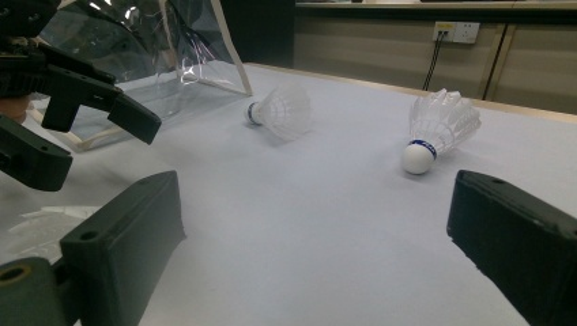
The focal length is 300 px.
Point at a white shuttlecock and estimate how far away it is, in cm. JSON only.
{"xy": [444, 116], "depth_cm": 25.7}
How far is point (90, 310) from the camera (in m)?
0.058
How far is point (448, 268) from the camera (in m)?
0.169
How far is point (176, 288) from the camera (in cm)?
16.5
